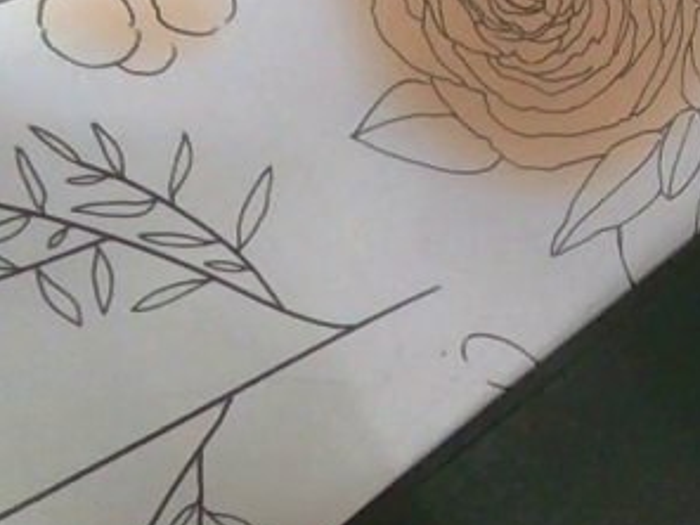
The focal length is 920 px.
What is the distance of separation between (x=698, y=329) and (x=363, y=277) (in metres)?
0.038

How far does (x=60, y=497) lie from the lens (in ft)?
0.294

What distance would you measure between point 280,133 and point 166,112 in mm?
11

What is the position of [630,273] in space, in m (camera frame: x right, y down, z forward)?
(0.032, 0.001, 0.102)

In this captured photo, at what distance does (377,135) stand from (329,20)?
0.013 m

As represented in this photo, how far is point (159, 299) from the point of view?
94 mm

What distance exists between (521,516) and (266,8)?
60 mm

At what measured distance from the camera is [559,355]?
98 millimetres

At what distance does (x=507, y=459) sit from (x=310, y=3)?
0.052 metres

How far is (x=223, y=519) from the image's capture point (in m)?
0.091

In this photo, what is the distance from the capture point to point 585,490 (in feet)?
0.314

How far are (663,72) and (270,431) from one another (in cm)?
6.0

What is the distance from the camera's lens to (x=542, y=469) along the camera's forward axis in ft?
0.313

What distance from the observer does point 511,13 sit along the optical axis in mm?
104

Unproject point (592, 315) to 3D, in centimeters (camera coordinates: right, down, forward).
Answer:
(2.7, 0.6, 10.0)

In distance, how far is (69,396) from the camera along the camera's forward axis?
0.091 m

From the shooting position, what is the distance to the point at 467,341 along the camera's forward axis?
9.8cm

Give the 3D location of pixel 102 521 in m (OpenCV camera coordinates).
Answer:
(-0.024, 0.025, 0.090)
